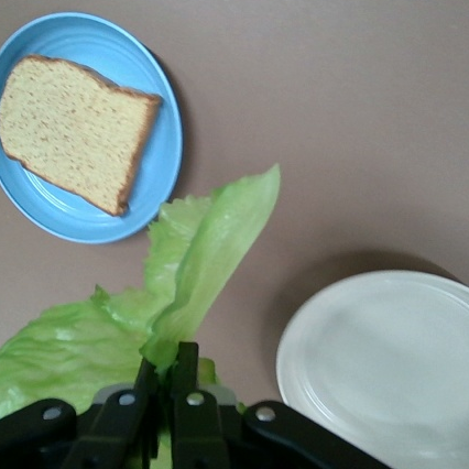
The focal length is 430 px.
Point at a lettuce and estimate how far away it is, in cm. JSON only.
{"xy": [83, 347], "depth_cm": 15.2}
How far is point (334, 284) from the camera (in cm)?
33.9
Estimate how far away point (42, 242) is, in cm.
44.6
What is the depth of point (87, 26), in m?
0.349
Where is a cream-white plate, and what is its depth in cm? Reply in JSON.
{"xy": [403, 361], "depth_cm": 36.2}
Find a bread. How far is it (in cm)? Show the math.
Location: (75, 127)
Endpoints: (51, 183), (95, 71)
Size in the image = sqrt((95 - 51)^2 + (183 - 71)^2) = 120 px
True size: about 11.1 cm
Distance from the camera = focal length * true size / size in the image = 430 * 11.1 / 120 = 39.8 cm
